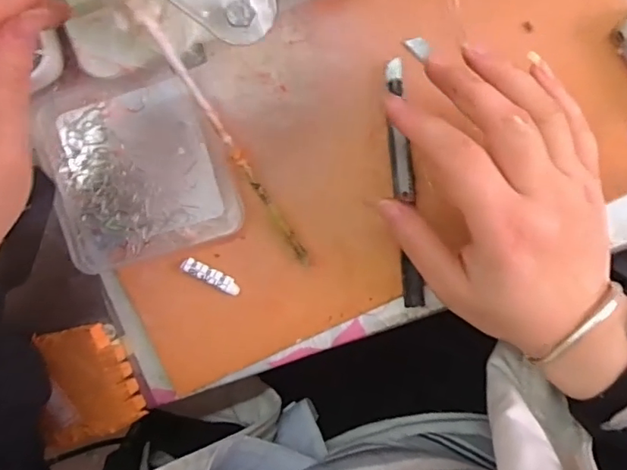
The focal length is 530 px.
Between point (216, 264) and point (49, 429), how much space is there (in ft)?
0.477

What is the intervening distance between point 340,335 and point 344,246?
0.178ft

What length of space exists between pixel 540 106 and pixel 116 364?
275 millimetres

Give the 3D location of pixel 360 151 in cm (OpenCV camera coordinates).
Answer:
(2.6, -4.7, 29.9)

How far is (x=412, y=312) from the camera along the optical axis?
0.312m

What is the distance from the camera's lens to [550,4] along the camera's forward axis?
11.24 inches

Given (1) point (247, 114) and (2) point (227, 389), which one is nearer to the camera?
(1) point (247, 114)

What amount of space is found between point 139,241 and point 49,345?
8.6 cm

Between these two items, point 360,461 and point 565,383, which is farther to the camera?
point 360,461

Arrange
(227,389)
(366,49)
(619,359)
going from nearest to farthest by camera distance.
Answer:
(619,359), (366,49), (227,389)

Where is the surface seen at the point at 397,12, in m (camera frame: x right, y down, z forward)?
(0.047, -0.123, 0.295)

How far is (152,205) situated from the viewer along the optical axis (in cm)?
31.5

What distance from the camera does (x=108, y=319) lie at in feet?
1.091

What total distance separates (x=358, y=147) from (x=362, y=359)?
20.1 centimetres

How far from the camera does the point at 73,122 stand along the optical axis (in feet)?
1.035

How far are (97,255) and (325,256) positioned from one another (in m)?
0.139

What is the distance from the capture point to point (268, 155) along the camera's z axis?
0.300 metres

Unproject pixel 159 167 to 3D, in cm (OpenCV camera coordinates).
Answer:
(-9.1, -4.0, 31.3)

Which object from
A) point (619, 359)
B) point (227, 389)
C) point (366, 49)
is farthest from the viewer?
point (227, 389)

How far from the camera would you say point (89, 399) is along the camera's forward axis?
0.320 m

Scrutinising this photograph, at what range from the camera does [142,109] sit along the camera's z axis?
312 millimetres

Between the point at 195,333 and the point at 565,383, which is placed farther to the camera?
the point at 195,333

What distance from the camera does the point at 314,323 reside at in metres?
0.316
